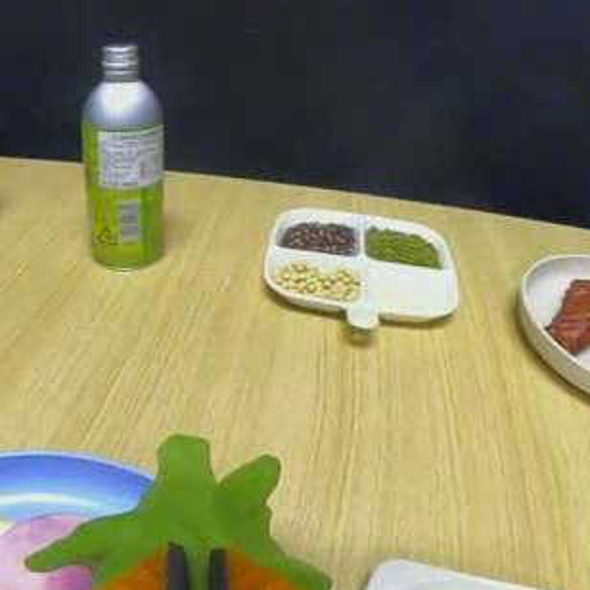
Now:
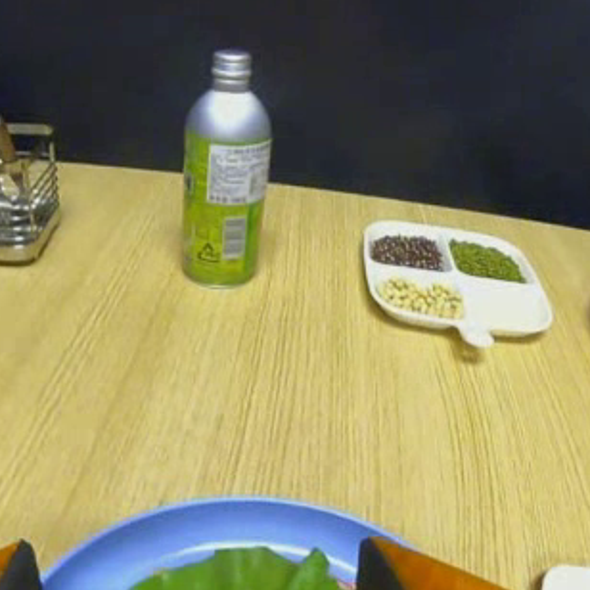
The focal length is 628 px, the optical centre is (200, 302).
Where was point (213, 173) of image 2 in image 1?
[103, 159]
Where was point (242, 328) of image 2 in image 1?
[132, 307]
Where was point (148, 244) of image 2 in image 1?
[67, 231]
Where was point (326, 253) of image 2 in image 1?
[237, 239]
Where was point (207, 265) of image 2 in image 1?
[108, 248]
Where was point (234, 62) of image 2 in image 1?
[121, 53]
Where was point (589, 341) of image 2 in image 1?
[502, 329]
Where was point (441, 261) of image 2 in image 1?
[353, 247]
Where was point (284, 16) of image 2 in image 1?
[220, 10]
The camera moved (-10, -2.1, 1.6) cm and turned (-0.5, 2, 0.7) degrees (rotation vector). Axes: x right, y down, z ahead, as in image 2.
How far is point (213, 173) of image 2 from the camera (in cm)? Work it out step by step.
Same point in image 1: (103, 159)
Lens distortion: too large to triangulate
Depth by eye ≈ 45.1 cm
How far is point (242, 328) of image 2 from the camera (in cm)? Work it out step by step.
Same point in image 1: (132, 307)
Lens distortion: small
With the camera's turn undone = (132, 307) rotated by (0.5, -2, -0.7) degrees = (110, 302)
Parallax in x = 110 - 242 = -132 px
Pixels from centre = 110 - 200 = -90 px
Depth = (focal length * move right - pixels from centre * move ahead) / parallax = (628 * (-10) - (-90) * 1.6) / (-132) = (-6280 - (-144)) / (-132) = -6136 / (-132) = 46.5 cm
